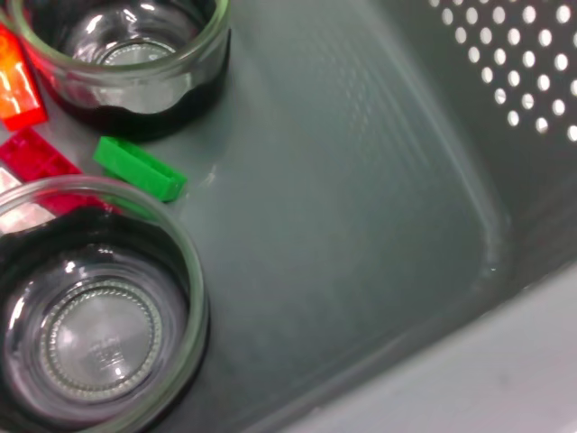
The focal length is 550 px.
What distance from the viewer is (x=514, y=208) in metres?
0.217

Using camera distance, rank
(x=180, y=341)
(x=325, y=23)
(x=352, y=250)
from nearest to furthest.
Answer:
1. (x=180, y=341)
2. (x=352, y=250)
3. (x=325, y=23)

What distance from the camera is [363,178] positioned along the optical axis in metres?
0.224

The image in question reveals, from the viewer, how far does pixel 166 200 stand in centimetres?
20.6

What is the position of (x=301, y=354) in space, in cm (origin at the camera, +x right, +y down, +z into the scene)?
(0.7, 4.8, 19.4)

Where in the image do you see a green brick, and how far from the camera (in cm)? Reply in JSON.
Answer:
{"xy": [141, 169], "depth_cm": 20.0}

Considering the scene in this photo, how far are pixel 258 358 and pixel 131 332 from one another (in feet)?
0.146

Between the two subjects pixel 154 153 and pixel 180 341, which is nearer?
pixel 180 341

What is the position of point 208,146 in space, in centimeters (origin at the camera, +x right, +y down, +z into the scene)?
(-3.0, -3.0, 22.4)

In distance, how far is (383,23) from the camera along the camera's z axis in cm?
25.3

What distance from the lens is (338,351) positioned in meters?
0.196

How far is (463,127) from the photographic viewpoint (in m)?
0.229

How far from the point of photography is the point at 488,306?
0.207 m

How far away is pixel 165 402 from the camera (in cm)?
14.4

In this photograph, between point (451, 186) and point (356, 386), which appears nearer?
point (356, 386)

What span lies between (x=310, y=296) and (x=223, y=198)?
52 millimetres

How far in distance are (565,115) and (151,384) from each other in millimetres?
162

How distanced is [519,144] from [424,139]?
4.0 cm
